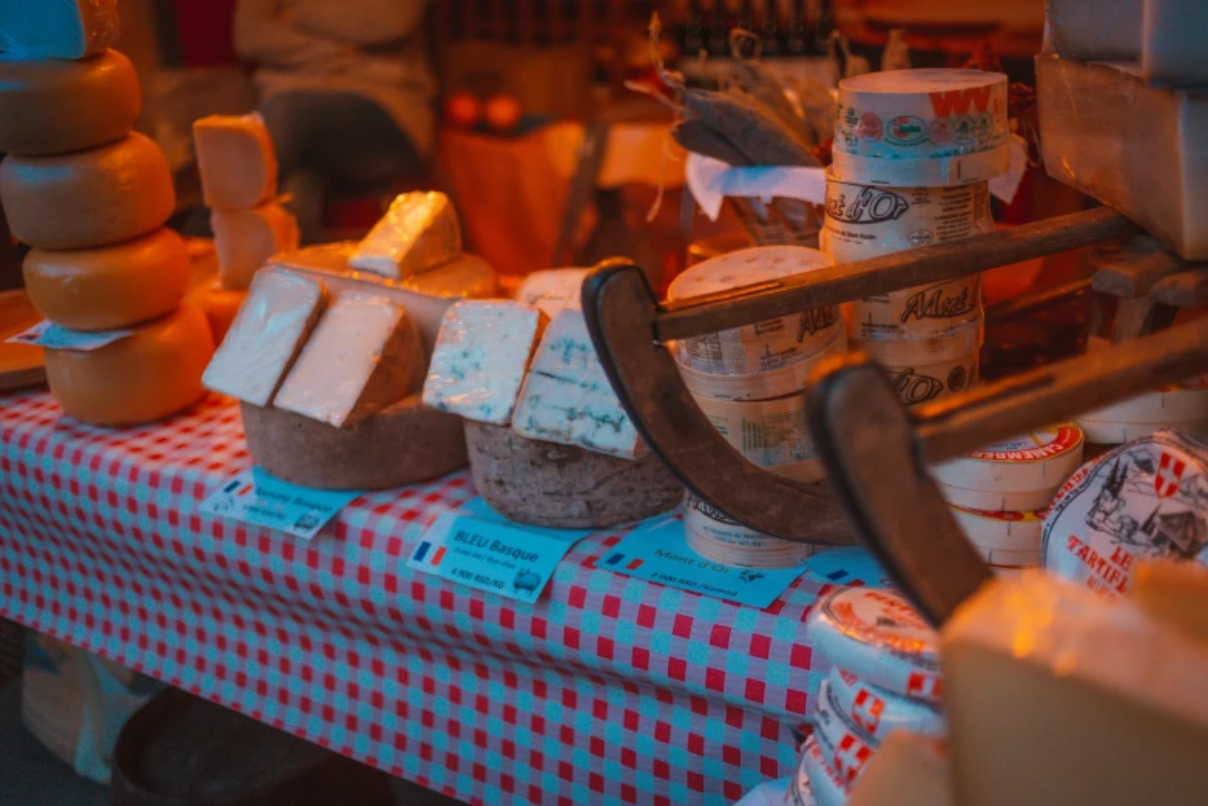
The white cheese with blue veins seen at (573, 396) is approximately 0.3 ft in width.
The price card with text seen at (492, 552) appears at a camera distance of 4.3 ft.
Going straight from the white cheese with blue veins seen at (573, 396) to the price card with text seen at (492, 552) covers 0.5 ft.
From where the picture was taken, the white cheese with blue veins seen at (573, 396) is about 4.1 ft away.
